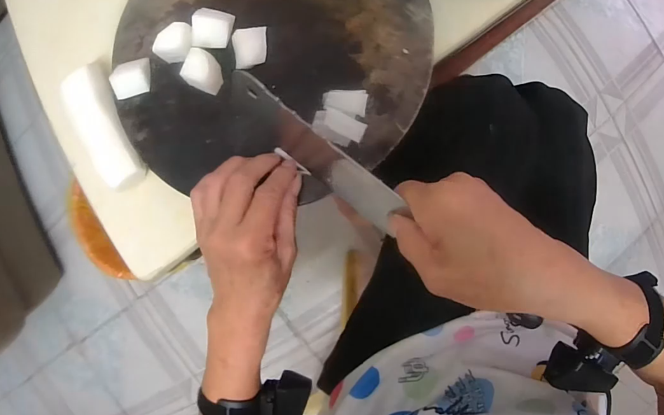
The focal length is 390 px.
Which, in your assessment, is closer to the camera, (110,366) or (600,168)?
(600,168)

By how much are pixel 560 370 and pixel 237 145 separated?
31.3 cm

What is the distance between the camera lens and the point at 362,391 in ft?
1.100

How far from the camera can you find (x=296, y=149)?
1.037ft

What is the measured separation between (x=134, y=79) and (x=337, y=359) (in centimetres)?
37.6

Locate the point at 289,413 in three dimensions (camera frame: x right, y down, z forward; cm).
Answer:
(-3.8, 19.3, 32.9)

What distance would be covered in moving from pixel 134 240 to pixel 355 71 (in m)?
0.282

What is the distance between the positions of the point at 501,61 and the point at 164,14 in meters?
0.728

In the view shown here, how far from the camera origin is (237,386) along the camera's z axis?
0.301 m

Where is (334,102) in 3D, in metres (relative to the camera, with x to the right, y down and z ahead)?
(0.002, -0.086, 0.312)

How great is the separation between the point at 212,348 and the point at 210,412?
0.062 metres

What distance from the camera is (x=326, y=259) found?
0.841 meters

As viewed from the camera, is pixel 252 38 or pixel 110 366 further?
pixel 110 366

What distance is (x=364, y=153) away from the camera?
1.050 ft

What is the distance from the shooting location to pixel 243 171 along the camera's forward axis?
28.7 cm

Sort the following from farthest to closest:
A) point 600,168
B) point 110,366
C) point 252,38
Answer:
point 110,366 > point 600,168 > point 252,38

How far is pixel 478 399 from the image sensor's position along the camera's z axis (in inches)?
11.38

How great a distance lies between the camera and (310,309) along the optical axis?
0.842 metres

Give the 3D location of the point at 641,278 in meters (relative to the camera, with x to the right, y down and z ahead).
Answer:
(0.221, 0.055, 0.212)

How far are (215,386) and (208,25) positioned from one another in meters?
0.313

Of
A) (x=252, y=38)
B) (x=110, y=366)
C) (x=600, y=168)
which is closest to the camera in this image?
(x=252, y=38)

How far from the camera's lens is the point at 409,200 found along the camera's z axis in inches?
9.07
